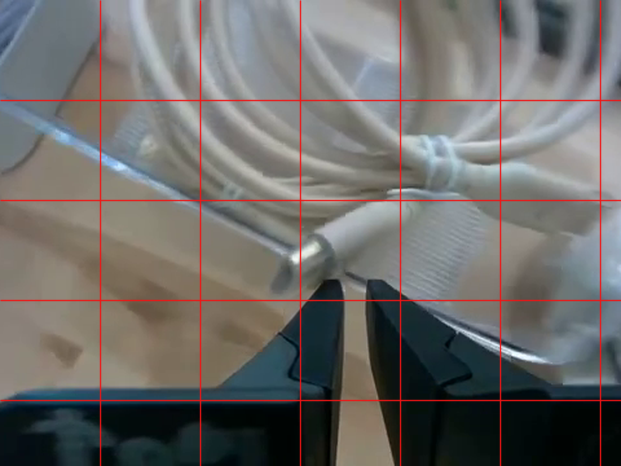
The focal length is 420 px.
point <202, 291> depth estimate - 219 mm
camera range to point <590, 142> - 242 mm
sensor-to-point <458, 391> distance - 59 mm
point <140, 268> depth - 221 mm
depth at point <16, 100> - 207 mm
